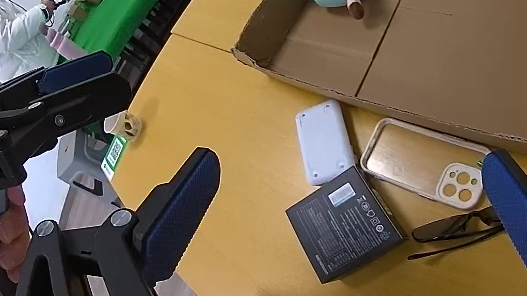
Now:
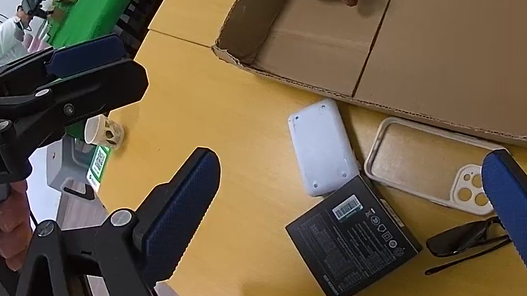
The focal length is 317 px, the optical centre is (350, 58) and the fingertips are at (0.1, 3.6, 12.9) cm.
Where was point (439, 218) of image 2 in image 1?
[425, 210]
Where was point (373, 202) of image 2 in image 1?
[365, 190]
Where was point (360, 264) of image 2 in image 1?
[349, 246]
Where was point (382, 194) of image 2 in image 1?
[374, 185]
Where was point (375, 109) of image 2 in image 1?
[373, 109]
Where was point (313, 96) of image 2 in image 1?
[319, 97]
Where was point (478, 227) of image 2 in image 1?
[460, 220]
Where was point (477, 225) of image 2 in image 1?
[459, 218]
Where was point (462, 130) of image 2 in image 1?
[448, 130]
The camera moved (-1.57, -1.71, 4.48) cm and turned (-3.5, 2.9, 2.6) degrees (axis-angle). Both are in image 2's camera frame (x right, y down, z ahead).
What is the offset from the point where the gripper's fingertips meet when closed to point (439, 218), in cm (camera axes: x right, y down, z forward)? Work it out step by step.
In image 1: (425, 210)
Lens distortion: too large to triangulate
Depth by eye ≈ 28.0 cm
Right of the camera ≈ 8.9 cm
Down from the camera ≈ 16.0 cm
From the fingertips = (right, down, depth) − fingertips = (8.9, 16.0, 28.0) − (0.1, 3.6, 12.9) = (8.8, 12.4, 15.1) cm
Between the fingers? no
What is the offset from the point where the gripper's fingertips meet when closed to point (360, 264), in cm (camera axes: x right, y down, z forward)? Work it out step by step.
In image 1: (349, 246)
Lens distortion: too large to triangulate
Depth by eye ≈ 24.6 cm
Right of the camera ≈ 0.9 cm
Down from the camera ≈ 18.9 cm
From the fingertips = (right, down, depth) − fingertips = (0.9, 18.9, 24.6) − (0.1, 3.6, 12.9) = (0.8, 15.3, 11.7) cm
Between the fingers? no
